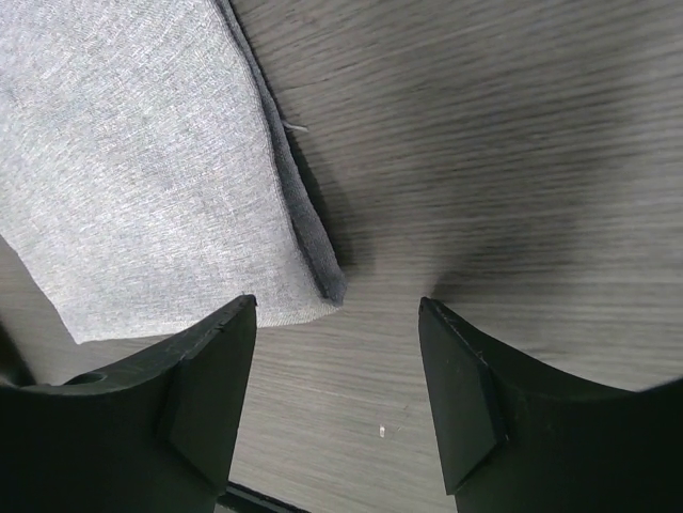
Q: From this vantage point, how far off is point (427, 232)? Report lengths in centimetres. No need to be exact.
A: The depth is 14 cm.
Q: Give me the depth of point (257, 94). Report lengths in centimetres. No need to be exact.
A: Point (257, 94) sits about 14 cm away.
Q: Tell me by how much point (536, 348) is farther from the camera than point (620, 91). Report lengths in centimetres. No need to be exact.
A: Close to 4 cm.
